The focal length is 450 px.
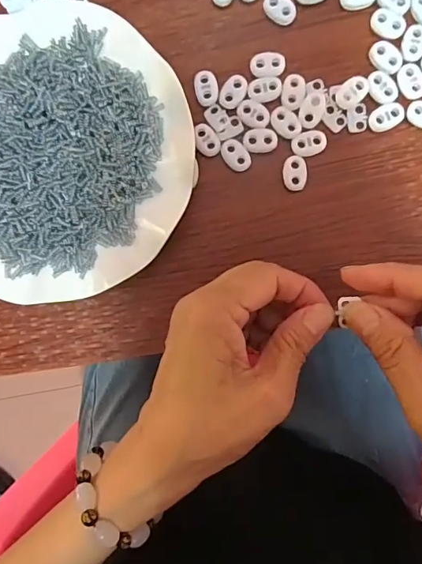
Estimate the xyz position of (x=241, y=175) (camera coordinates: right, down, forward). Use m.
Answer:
(0.021, -0.072, 0.306)

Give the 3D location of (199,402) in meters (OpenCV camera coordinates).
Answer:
(-0.005, 0.054, 0.201)

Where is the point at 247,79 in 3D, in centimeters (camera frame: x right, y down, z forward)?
(2.4, -13.5, 30.2)

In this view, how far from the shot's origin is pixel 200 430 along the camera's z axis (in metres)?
0.200

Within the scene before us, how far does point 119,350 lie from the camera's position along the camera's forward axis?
12.34 inches

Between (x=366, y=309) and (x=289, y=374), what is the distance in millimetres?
50

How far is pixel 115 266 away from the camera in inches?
11.52

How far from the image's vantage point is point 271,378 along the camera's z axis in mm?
207

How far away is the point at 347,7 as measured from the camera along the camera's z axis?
29.8 centimetres

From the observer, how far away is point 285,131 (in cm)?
30.1

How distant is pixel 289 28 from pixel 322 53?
0.091 feet

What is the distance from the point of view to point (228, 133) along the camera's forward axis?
0.304 meters

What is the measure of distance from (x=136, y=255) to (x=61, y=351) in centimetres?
9.3

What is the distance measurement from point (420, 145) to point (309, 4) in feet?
0.390

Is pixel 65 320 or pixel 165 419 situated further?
pixel 65 320

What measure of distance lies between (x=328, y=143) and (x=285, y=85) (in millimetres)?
47

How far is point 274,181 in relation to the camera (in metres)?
0.305

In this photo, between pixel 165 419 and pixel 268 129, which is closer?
pixel 165 419

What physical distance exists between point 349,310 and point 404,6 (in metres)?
0.209

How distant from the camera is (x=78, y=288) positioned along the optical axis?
0.292 m

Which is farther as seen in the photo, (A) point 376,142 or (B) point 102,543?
(A) point 376,142
